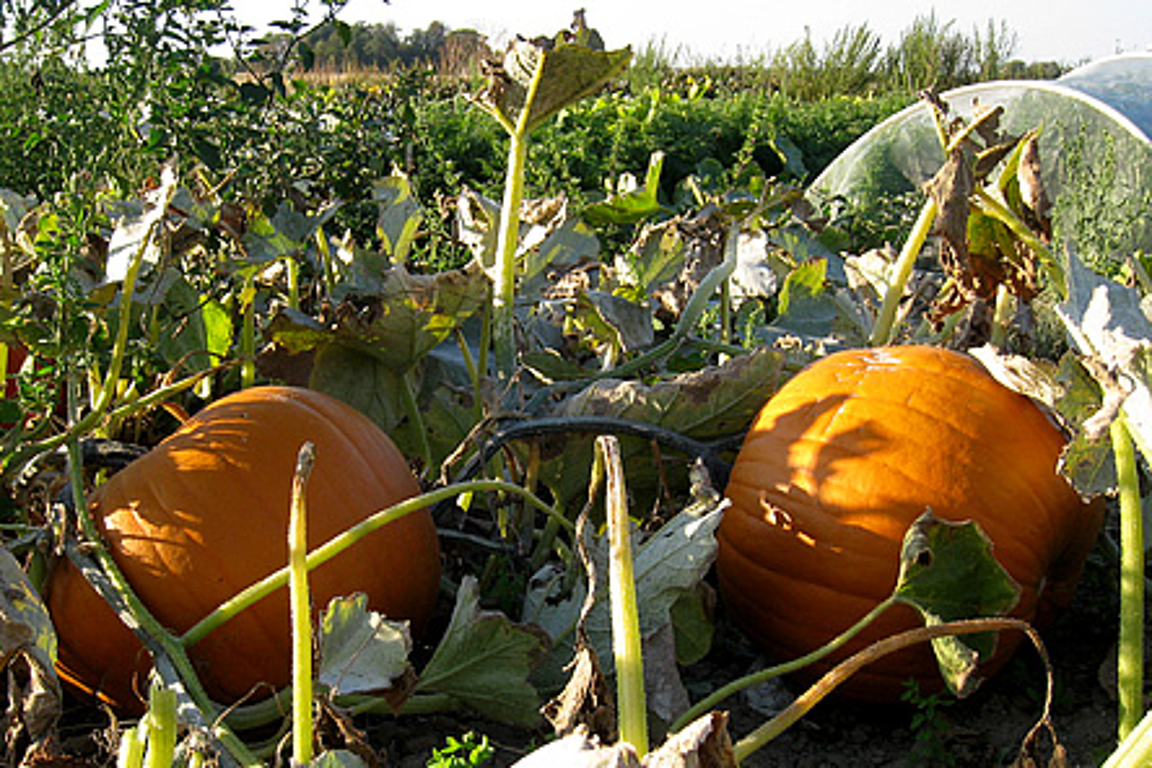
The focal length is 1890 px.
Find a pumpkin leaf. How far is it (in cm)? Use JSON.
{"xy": [19, 631], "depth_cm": 138.0}
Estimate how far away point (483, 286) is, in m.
1.741
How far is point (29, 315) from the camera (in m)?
1.628
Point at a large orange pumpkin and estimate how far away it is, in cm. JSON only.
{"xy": [245, 538], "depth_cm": 153.1}
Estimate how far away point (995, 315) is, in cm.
178.3
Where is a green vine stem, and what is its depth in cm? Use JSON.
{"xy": [354, 538], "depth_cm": 138.0}
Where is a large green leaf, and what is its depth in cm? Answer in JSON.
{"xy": [387, 317], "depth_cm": 171.9}
